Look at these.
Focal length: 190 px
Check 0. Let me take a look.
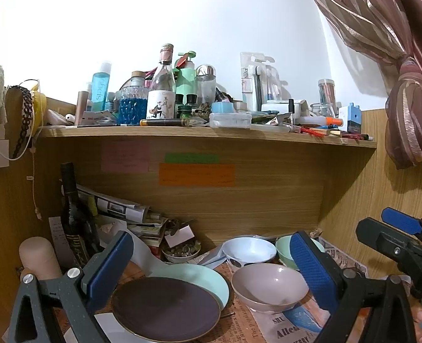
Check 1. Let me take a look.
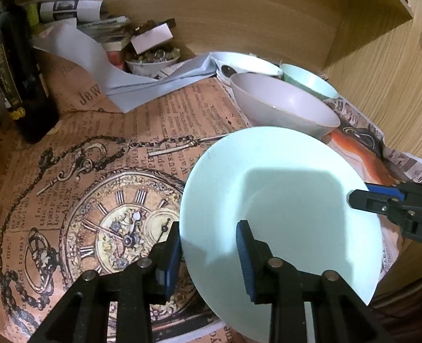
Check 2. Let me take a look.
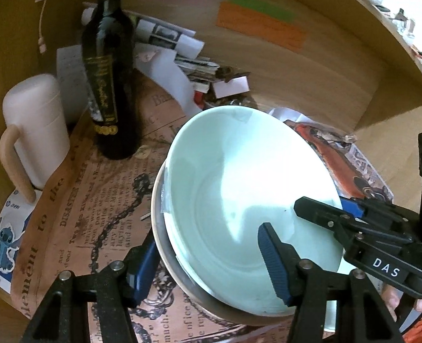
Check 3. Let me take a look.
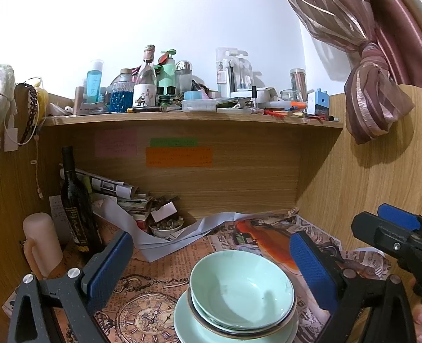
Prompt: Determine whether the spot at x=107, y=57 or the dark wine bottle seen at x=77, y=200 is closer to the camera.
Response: the dark wine bottle seen at x=77, y=200

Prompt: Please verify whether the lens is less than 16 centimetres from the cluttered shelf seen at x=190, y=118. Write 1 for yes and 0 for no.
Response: 0

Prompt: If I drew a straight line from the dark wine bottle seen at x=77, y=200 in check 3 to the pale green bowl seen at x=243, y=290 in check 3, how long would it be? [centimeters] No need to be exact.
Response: 38 centimetres

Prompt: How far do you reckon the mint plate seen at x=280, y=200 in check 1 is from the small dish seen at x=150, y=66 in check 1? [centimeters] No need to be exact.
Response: 30 centimetres

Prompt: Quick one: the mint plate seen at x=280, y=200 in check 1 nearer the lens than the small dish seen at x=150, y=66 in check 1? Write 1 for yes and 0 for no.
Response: 1

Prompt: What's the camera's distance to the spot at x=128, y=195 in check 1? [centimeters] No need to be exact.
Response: 15 centimetres

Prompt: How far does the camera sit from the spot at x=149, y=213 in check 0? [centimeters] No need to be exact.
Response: 49 centimetres

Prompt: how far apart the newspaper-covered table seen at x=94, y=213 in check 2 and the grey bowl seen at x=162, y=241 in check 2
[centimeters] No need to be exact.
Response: 15 centimetres

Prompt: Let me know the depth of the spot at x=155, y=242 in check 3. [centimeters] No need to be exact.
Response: 48 centimetres

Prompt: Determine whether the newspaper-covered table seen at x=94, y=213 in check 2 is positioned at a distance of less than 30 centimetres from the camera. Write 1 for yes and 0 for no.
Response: 1

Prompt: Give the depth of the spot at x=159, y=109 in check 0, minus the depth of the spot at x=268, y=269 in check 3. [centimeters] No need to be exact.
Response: 4 centimetres

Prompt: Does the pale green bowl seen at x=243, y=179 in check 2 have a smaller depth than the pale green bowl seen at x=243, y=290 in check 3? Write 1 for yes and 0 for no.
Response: 1

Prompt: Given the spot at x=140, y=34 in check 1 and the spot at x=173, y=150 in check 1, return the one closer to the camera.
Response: the spot at x=173, y=150 in check 1

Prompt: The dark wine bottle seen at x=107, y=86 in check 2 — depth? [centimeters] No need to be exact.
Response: 19 centimetres

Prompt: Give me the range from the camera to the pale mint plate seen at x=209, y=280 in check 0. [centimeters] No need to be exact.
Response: 39 centimetres

